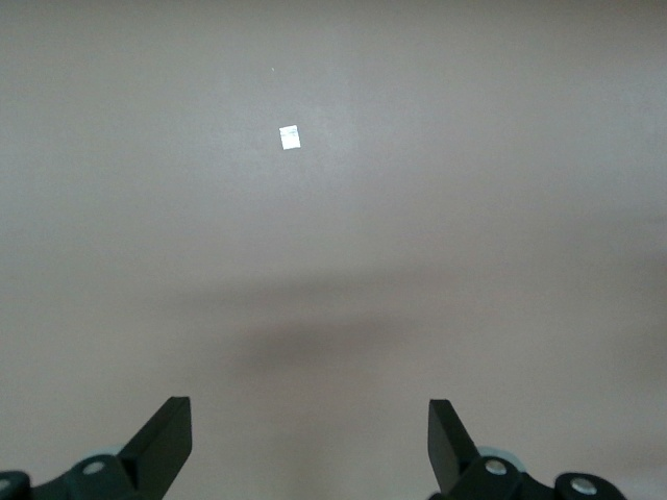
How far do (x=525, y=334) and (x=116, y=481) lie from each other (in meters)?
0.645

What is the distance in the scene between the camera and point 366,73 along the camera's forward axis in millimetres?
549

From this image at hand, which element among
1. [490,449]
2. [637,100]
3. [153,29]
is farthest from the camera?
[490,449]

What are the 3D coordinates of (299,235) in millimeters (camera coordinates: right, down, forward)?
(-53, -27, 583)

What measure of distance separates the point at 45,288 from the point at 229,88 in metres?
0.386

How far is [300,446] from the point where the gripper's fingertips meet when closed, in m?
0.539

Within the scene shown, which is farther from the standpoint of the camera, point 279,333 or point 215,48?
point 279,333

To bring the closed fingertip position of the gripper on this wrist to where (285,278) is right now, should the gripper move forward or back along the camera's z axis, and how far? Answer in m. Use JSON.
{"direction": "forward", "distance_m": 0.428}

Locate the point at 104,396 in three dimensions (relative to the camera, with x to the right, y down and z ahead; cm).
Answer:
(-35.0, 21.4, 60.5)

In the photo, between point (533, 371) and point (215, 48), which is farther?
point (533, 371)

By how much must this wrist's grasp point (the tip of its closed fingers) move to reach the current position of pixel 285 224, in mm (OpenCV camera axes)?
(-64, -105, 415)

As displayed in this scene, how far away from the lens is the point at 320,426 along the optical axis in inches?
25.13

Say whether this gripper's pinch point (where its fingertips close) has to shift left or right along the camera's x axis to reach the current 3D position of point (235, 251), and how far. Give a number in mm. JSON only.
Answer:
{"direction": "left", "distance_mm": 136}

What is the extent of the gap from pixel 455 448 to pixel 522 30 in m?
0.612

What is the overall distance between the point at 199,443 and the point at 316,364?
224 mm

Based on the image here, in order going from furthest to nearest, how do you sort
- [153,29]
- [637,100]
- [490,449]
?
1. [490,449]
2. [637,100]
3. [153,29]

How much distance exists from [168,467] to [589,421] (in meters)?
0.750

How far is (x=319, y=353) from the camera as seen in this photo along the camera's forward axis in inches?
24.26

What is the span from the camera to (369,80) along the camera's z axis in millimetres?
551

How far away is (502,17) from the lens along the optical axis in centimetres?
54.9

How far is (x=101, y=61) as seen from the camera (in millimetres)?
524

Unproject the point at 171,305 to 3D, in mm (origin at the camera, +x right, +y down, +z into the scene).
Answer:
(-241, 75, 588)

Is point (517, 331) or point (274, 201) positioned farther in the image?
point (517, 331)

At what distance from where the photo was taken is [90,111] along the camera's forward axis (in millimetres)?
534

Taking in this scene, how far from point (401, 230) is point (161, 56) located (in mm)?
402

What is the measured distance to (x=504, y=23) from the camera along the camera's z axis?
0.550 metres

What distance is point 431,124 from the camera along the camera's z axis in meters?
0.568
